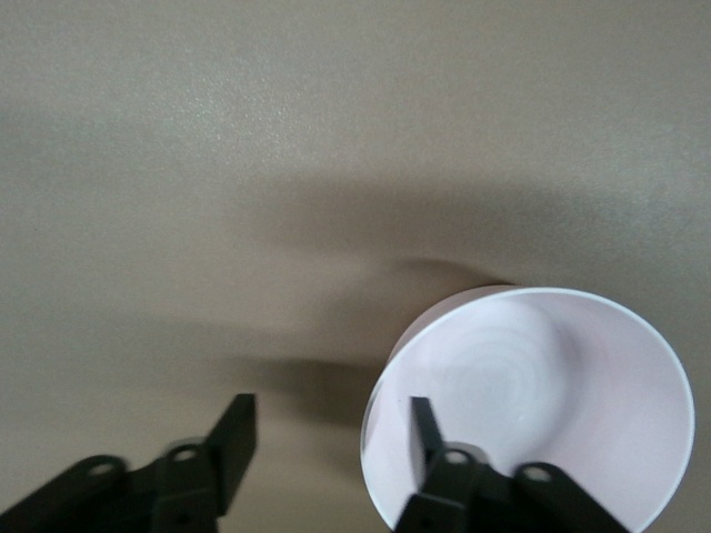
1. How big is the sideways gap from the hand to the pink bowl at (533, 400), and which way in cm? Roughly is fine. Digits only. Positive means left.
-9
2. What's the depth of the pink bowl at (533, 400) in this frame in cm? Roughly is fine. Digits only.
20
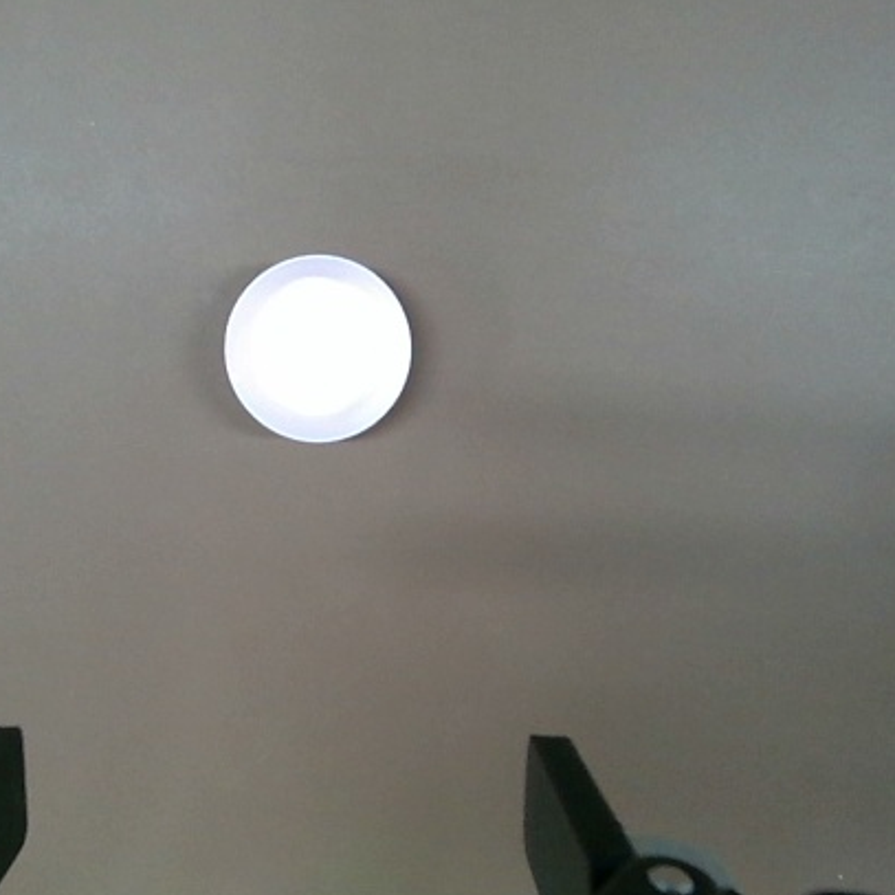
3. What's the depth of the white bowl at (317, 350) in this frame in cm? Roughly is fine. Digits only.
59
